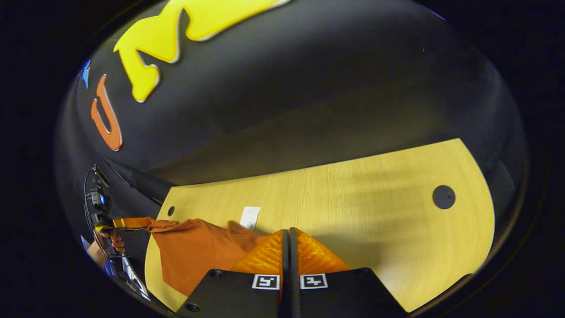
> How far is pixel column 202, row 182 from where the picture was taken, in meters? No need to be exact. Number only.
0.48
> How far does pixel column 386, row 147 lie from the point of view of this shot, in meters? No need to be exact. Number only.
0.29
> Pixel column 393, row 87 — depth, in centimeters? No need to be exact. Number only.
15
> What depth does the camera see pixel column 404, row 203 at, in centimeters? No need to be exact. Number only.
22
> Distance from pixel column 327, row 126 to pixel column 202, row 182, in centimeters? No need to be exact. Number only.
44
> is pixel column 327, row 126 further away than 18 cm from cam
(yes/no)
Yes.
